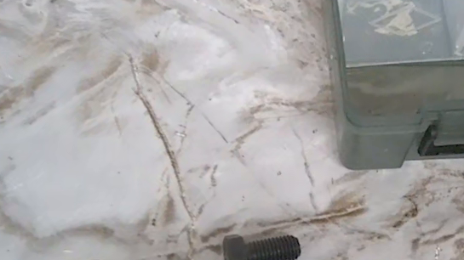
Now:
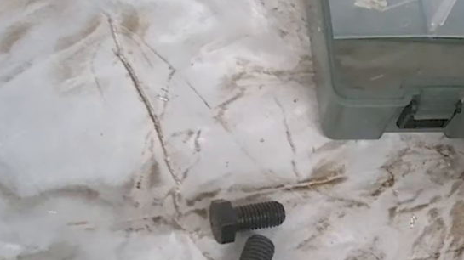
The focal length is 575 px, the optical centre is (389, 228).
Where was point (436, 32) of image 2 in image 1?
[461, 55]
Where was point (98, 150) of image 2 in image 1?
[115, 188]
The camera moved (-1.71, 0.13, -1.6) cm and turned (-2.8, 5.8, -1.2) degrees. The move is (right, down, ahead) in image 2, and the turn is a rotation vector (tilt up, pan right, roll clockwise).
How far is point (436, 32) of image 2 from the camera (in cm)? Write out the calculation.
Same point in image 1: (461, 55)
Lens distortion: small, but non-square pixels can throw off triangulation
Depth ~ 33.0 cm
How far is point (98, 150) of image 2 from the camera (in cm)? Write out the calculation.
Same point in image 1: (115, 188)
Lens distortion: small
Corrected for the turn = (115, 188) rotated by (2.8, -5.8, 1.2) degrees = (39, 150)
Parallax in x = 39 - 98 = -59 px
Pixels from centre = 39 - 389 = -350 px
Depth = (focal length * move right - pixels from centre * move ahead) / parallax = (575 * (-1.71) - (-350) * (-1.6)) / (-59) = (-983.25 - 560) / (-59) = -1543.25 / (-59) = 26.2 cm
